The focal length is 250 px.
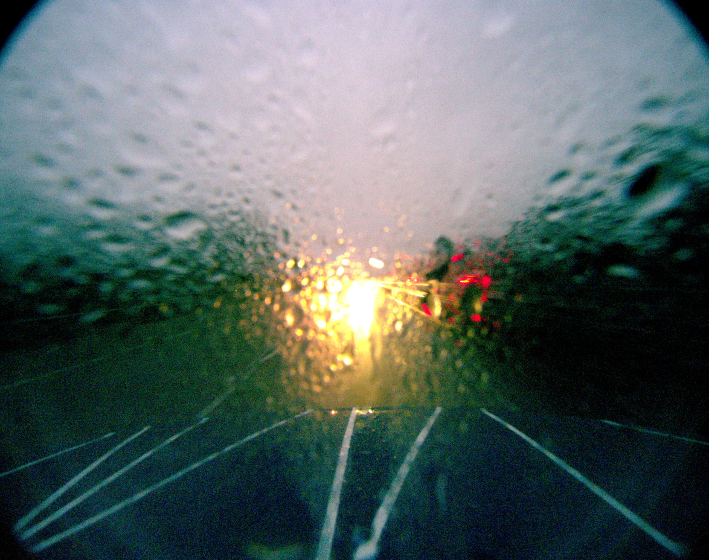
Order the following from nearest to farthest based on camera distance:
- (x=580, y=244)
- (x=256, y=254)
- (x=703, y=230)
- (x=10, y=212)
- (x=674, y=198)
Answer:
(x=10, y=212), (x=703, y=230), (x=674, y=198), (x=580, y=244), (x=256, y=254)

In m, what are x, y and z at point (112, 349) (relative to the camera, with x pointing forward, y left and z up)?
(6.98, 6.83, -1.86)

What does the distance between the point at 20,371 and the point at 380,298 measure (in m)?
18.8

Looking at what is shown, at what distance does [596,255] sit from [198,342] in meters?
29.5

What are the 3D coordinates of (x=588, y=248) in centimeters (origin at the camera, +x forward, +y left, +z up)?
(2212, -2067, 299)

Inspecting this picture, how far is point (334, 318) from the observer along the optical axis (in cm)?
1110

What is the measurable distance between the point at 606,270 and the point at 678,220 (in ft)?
22.3

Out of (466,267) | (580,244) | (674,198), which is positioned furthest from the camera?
(466,267)

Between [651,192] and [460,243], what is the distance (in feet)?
118

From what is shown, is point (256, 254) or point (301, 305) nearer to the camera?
point (301, 305)

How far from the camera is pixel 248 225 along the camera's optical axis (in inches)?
1059

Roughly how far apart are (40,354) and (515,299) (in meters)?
12.3

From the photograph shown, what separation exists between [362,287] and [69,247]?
24479 mm

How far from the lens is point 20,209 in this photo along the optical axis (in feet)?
39.1

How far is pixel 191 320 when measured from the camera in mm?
12171

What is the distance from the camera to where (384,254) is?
79.1 ft

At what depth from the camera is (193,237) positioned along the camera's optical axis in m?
22.2

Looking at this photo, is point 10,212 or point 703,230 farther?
point 703,230

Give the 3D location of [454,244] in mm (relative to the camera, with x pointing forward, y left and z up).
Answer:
(54528, -21613, 8356)

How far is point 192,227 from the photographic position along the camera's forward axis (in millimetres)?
22285

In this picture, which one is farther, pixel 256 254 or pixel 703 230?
pixel 256 254

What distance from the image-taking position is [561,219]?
23.0m

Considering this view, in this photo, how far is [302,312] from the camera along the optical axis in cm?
1353
